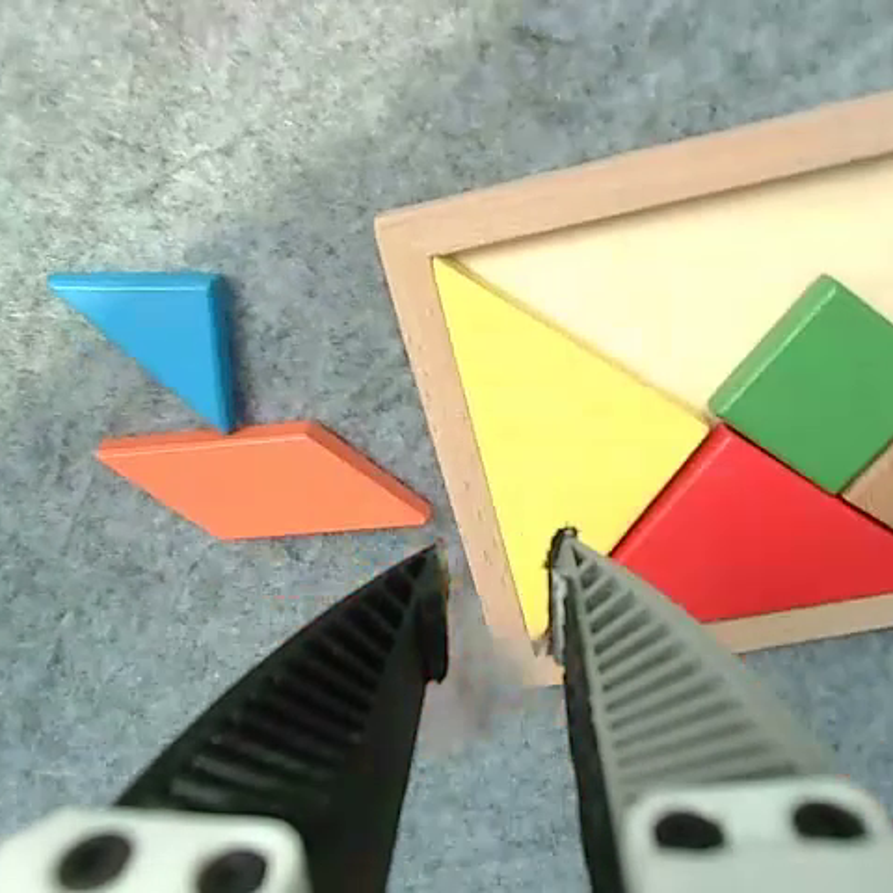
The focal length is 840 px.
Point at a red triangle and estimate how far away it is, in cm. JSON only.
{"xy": [743, 538], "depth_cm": 18.7}
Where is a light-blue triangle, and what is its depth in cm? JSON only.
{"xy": [164, 317], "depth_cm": 16.9}
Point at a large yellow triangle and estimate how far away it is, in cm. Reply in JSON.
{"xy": [581, 441], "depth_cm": 17.7}
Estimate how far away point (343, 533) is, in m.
0.199
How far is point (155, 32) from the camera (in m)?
0.157
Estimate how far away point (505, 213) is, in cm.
16.0
